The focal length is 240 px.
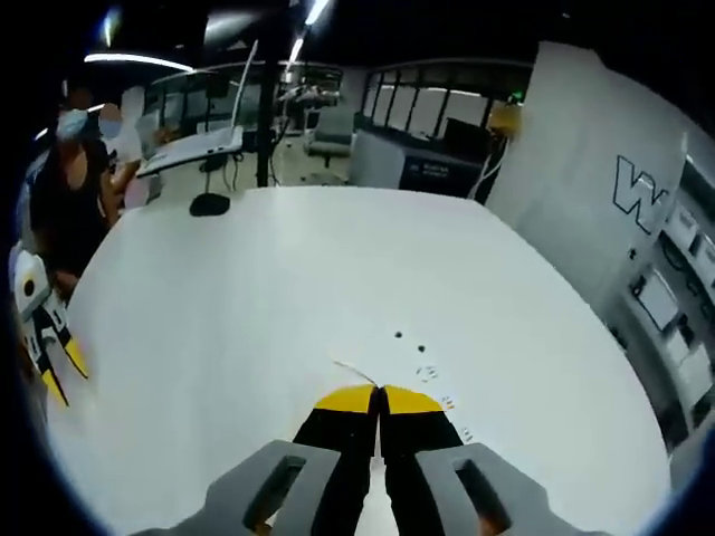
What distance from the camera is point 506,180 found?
1.850 m

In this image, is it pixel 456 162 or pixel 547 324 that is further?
pixel 456 162

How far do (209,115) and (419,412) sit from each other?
3815 millimetres

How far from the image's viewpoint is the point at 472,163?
1955 mm

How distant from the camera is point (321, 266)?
1.154 ft

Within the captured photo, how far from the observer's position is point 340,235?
0.429 m

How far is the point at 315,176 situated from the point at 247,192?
7.391 ft

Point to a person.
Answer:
(67, 190)

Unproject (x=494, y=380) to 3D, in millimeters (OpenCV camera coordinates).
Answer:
(161, 135, 255)

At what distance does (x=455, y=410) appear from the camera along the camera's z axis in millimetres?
219

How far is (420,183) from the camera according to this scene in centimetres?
196.2

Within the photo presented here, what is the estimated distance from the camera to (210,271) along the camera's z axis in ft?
0.946

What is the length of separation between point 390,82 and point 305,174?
11.032 feet

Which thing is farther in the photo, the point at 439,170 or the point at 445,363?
the point at 439,170

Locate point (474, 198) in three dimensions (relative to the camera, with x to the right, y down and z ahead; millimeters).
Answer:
(1068, -808, 2169)

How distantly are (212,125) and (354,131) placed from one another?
2068 mm

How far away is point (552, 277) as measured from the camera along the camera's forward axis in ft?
1.701

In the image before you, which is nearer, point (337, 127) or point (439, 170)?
point (439, 170)
